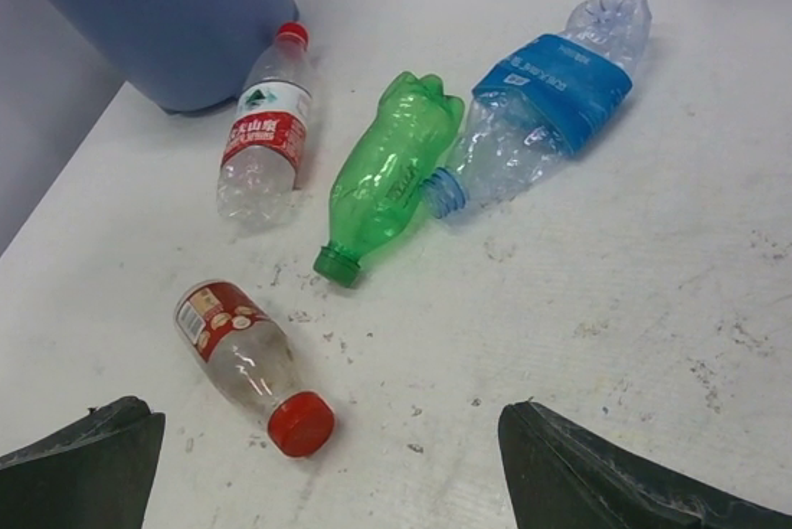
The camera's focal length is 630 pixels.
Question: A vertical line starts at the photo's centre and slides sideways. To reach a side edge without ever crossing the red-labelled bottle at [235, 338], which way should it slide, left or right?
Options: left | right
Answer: right

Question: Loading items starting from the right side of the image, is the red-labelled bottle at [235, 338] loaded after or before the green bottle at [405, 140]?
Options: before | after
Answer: after

